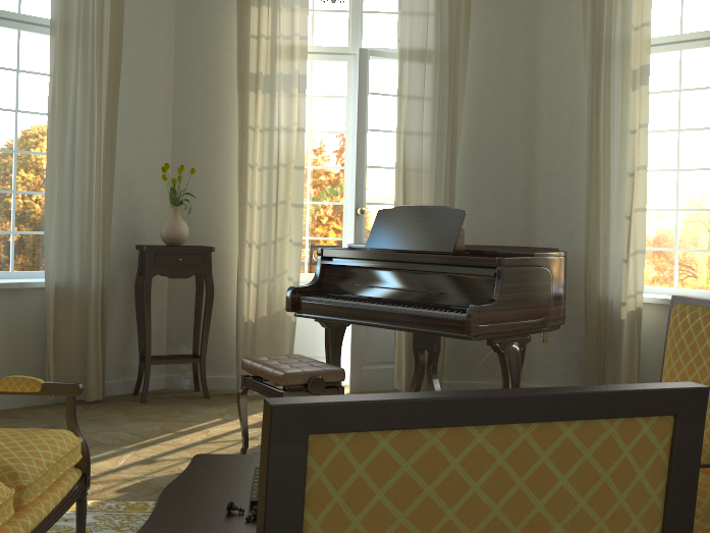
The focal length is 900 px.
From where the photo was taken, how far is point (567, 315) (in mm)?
6794

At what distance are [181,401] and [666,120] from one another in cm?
409

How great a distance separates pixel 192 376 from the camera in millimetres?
7116

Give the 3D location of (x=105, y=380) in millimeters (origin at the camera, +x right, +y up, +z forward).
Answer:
(-1836, -836, 6784)

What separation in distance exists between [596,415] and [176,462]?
403 cm

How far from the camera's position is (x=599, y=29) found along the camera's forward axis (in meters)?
6.35

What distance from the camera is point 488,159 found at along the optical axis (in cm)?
702

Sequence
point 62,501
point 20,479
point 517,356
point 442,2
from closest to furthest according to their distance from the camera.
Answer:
point 20,479
point 62,501
point 517,356
point 442,2

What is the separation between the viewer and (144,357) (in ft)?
22.2

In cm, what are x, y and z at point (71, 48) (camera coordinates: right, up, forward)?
(-195, 151, 625)

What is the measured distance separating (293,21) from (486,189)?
1.97m

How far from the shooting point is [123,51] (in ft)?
22.1

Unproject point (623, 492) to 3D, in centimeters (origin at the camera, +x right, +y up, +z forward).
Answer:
(40, -33, 133)

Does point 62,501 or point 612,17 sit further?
point 612,17

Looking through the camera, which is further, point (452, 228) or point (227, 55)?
point (227, 55)

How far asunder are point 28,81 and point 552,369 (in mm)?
4432

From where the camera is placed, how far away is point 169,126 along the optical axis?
703cm

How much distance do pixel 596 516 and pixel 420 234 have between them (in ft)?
13.4

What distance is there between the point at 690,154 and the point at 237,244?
345 cm

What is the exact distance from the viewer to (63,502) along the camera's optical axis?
10.00ft

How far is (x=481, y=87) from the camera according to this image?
22.9 feet

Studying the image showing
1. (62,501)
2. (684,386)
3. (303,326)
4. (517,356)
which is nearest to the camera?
(684,386)

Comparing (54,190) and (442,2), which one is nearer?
(54,190)
